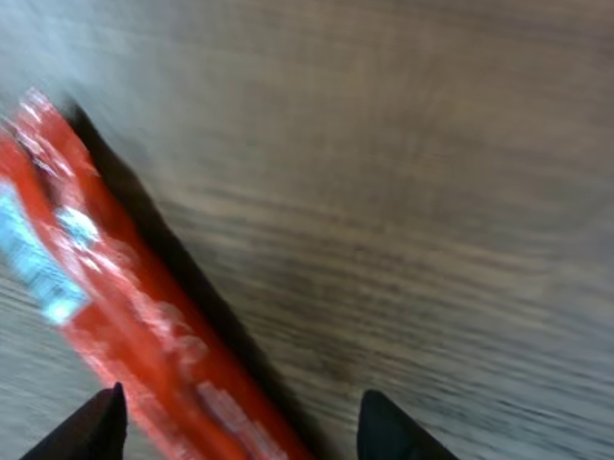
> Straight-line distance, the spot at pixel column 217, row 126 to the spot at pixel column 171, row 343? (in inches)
That's roughly 1.8 inches.
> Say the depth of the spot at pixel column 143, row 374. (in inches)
It's about 3.9 inches away.
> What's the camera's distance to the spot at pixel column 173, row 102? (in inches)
Roughly 4.0 inches from the viewpoint.
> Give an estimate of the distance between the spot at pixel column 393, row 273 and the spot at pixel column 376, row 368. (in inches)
Close to 0.8 inches.
